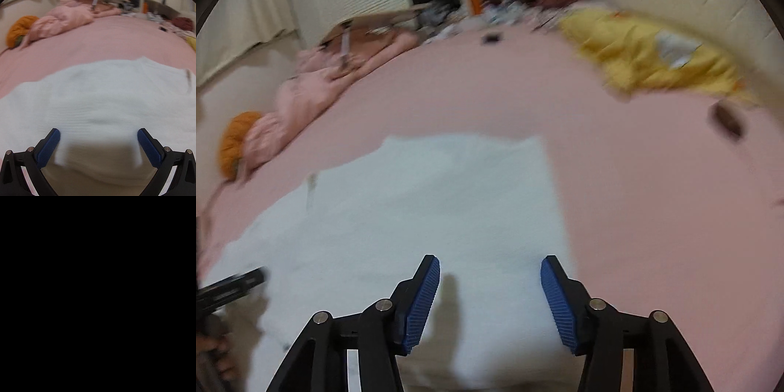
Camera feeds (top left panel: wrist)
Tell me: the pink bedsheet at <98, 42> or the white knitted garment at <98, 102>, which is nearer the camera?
The white knitted garment.

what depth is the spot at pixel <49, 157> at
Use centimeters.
6.8 centimeters.

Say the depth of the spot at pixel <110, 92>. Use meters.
0.133 meters.

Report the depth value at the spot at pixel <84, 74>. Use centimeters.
15.3 centimeters.

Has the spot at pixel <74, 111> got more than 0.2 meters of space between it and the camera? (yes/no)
No.

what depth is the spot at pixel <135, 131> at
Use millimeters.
101 millimeters.

